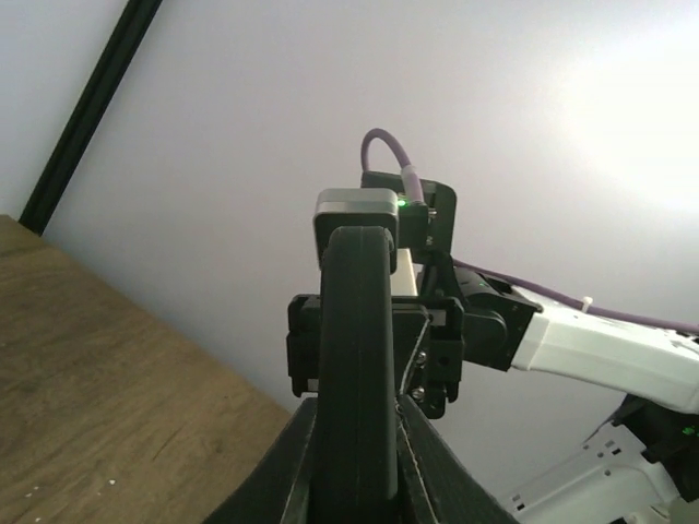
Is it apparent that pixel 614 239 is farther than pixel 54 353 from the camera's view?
Yes

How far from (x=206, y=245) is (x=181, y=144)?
0.173 metres

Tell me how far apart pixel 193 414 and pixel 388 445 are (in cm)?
58.5

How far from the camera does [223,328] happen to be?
2.477 feet

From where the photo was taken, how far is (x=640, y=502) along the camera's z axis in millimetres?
378

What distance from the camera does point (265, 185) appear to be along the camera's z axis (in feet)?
2.330

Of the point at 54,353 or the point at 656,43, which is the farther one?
the point at 656,43

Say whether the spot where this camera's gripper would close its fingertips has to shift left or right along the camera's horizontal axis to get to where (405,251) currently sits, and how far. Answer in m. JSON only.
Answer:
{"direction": "right", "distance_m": 0.028}

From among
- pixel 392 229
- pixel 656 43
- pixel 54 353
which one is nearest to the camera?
pixel 392 229

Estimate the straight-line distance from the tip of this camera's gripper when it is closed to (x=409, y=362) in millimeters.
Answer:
124

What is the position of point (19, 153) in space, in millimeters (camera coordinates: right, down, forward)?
(-513, -172, 648)

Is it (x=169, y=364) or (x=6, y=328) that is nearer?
(x=6, y=328)

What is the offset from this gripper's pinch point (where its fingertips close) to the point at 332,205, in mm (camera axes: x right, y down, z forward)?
(-11, -65, 118)

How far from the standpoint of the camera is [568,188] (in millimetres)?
649

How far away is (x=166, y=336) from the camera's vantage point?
0.680 meters

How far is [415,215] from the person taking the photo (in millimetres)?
223

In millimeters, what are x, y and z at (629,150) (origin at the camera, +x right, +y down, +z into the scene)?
(409, -172, 628)

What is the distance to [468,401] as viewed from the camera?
28.59 inches

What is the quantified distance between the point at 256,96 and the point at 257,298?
13.16 inches

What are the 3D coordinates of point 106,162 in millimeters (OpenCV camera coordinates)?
(-429, -180, 735)

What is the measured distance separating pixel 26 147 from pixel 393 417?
2.652 feet

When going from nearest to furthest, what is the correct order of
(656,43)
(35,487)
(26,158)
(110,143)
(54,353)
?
(35,487), (54,353), (656,43), (26,158), (110,143)

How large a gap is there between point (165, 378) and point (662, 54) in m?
0.840

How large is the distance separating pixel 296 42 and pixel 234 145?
0.191 meters

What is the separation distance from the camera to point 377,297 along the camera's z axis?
0.259 feet

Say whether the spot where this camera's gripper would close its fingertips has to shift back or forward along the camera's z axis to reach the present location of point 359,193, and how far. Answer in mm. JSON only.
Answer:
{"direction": "forward", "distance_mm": 125}

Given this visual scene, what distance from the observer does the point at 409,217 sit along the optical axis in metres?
0.222
